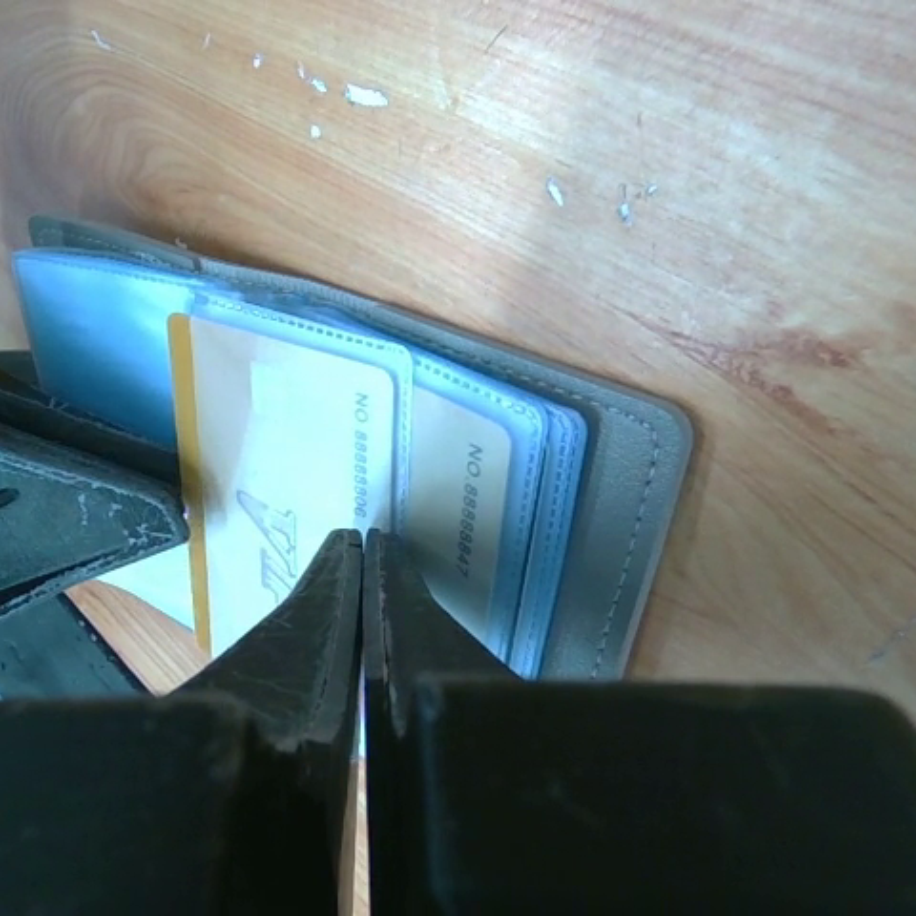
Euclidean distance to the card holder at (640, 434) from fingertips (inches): 2.4
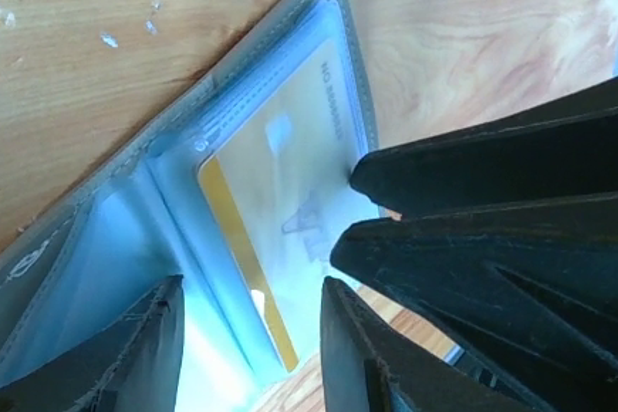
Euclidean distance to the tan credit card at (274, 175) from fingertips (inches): 1.2
